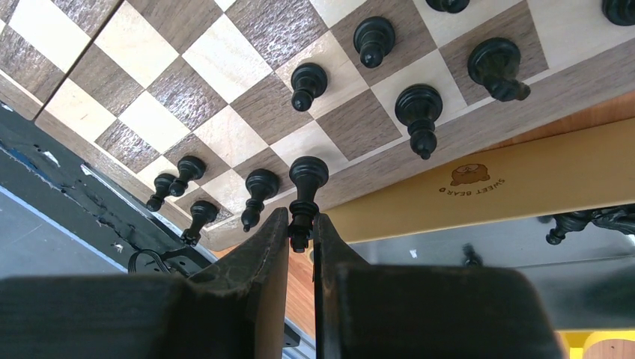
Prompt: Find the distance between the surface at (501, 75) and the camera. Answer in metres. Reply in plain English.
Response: Around 0.104 m.

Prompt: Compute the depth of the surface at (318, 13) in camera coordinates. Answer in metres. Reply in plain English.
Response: That's 0.122 m.

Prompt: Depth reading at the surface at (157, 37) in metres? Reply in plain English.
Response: That's 0.139 m.

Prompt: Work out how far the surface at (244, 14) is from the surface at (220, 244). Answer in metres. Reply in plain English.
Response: That's roughly 0.170 m.

